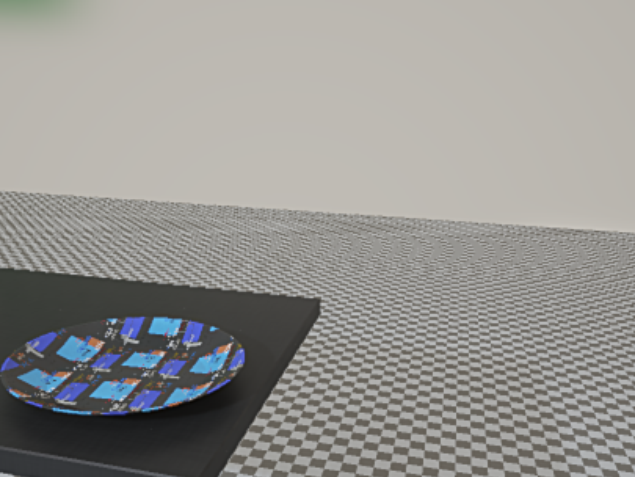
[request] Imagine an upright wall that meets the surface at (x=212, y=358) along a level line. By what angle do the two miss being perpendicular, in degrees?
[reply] 24
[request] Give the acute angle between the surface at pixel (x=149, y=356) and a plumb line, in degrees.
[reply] 90
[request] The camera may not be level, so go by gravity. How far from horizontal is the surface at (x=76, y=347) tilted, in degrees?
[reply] 24
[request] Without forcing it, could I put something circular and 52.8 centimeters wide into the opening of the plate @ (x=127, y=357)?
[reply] No
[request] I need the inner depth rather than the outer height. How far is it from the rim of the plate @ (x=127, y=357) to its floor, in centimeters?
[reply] 2.3
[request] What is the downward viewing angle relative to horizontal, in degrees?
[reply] 13
